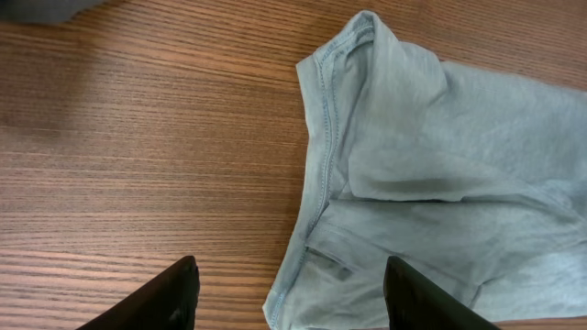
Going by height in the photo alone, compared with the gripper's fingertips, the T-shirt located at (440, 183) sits higher.
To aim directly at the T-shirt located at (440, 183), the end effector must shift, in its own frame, down.
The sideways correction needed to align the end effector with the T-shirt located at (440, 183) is 11 cm to the right.
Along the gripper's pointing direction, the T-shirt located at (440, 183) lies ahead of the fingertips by 13 cm.
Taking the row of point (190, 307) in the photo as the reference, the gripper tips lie above it.
